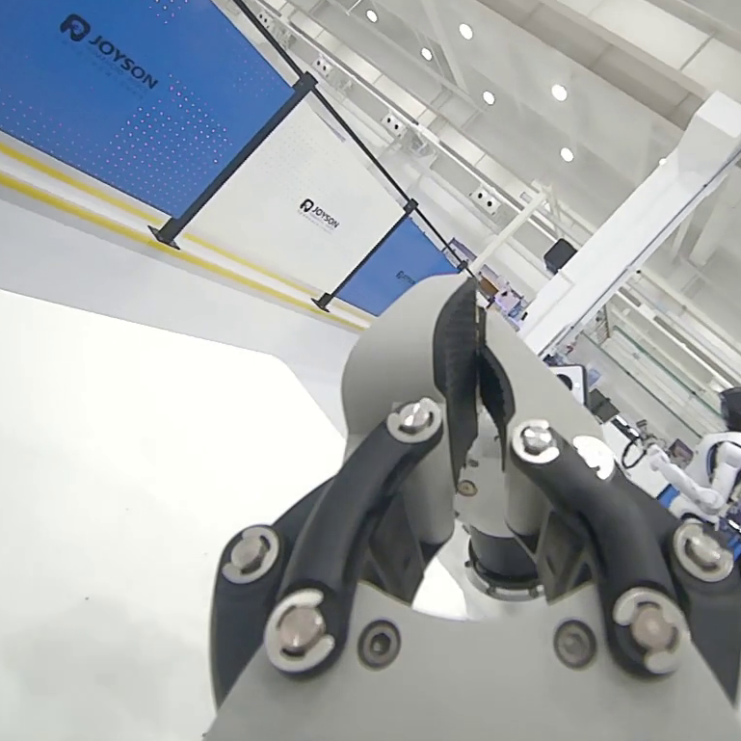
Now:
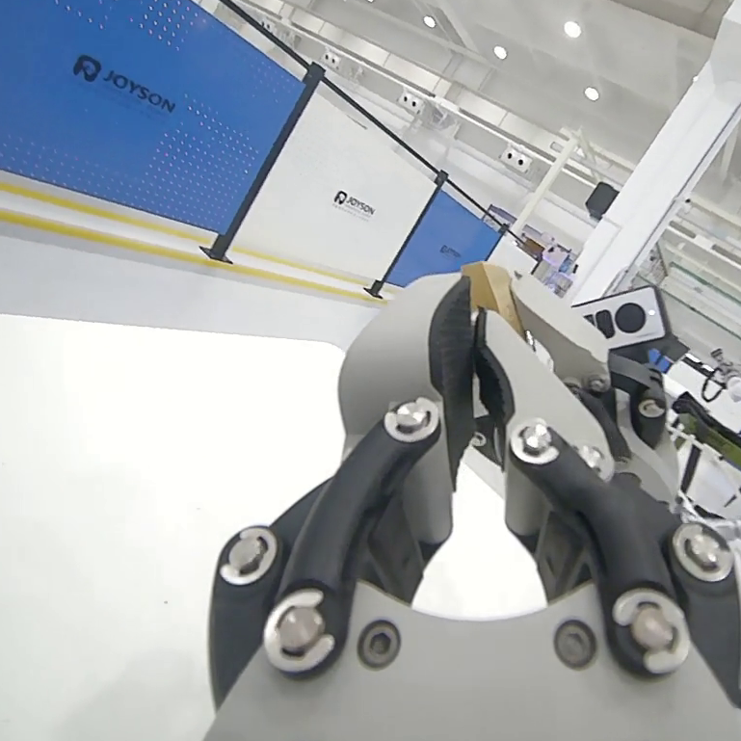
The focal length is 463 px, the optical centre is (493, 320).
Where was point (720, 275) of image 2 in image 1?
[657, 345]
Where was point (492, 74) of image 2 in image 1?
[477, 116]
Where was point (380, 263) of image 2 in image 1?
[333, 277]
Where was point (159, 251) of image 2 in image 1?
[105, 224]
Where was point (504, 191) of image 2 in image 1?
[469, 228]
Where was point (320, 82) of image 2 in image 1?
[310, 91]
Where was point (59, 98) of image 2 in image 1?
[38, 51]
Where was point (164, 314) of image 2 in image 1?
[97, 290]
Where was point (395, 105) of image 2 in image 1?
[377, 124]
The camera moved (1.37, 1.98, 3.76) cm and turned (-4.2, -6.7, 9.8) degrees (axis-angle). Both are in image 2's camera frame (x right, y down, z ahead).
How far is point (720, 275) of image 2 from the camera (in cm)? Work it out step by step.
In image 1: (657, 345)
Lens distortion: small
With the camera's turn undone = (657, 345) rotated by (4.2, 6.7, -9.8) degrees = (720, 277)
Shift in y = 277 - 275 = 2 px, too small to triangulate
Depth ≈ 702.7 cm
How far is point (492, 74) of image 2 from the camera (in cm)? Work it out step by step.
In image 1: (477, 116)
Lens distortion: small
With the camera's turn undone = (477, 116) rotated by (4.2, 6.7, -9.8) degrees = (493, 76)
Shift in y = 76 - 74 = 2 px, too small to triangulate
Depth ≈ 745.7 cm
